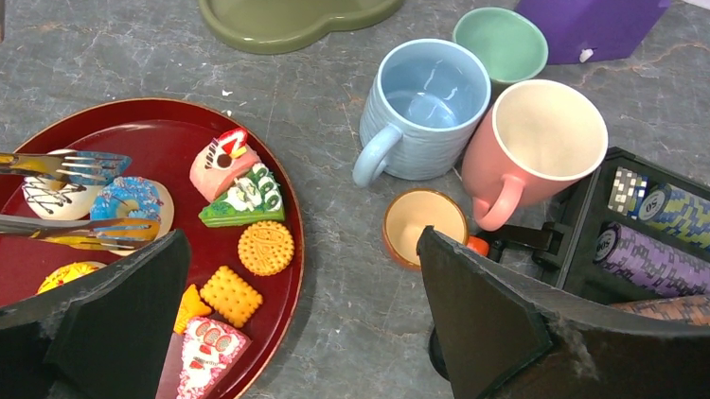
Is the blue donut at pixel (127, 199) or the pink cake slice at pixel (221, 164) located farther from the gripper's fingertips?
the blue donut

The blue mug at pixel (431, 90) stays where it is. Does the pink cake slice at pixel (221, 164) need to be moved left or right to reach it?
right

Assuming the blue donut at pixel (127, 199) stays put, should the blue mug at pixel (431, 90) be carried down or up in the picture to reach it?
down

